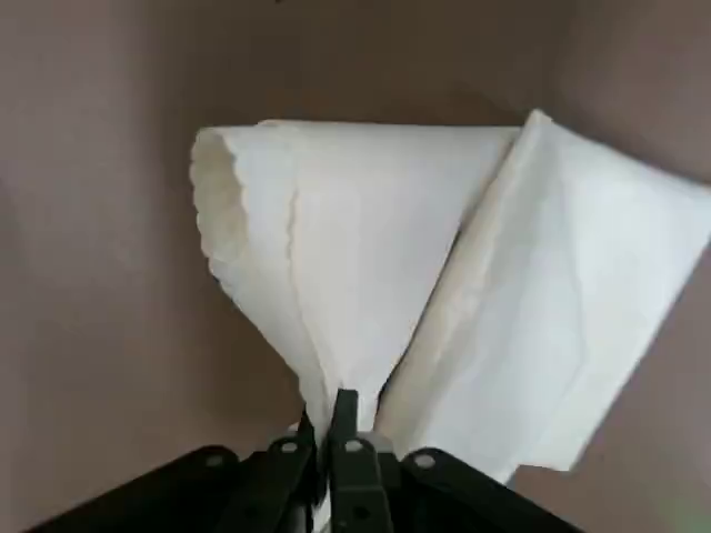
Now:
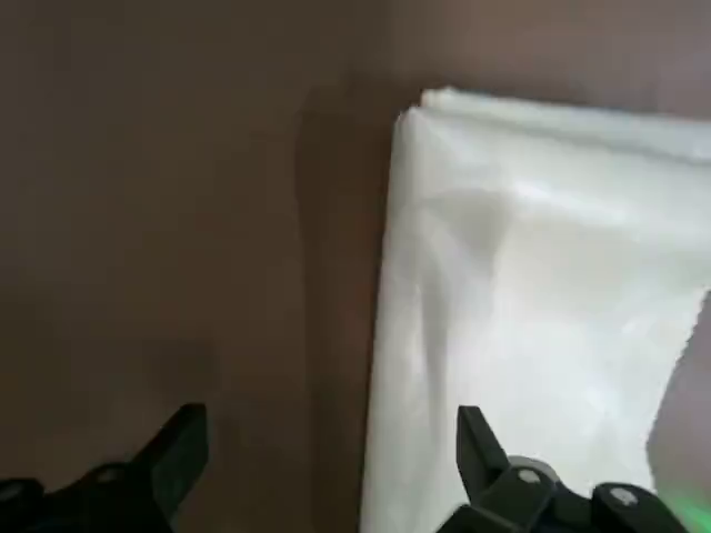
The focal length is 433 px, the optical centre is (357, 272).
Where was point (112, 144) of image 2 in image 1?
[379, 100]
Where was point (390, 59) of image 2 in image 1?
[564, 77]
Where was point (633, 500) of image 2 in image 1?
on the gripper
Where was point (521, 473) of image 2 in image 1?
on the gripper
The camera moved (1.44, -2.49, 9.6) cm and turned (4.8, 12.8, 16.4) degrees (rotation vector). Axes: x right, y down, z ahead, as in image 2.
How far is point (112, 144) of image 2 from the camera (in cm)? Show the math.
Same point in image 1: (379, 100)
Lens distortion: small
Without the rotation = (379, 100) rotated by (-4.8, -12.8, -16.4) degrees = (239, 151)
Shift in x = 239 − 112 = 127 px
Pixels from centre = 239 − 357 = -118 px
Depth = (focal length × move right − pixels from centre × move ahead) ÷ shift = (433 × 1.44 − (-118) × 9.6) ÷ 127 = (623.52 − (-1132.8)) ÷ 127 = 1756.32 ÷ 127 = 13.8 cm
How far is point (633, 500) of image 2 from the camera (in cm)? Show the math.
Same point in image 1: it moves with the camera, so can't triangulate
Estimated depth ≈ 8.7 cm
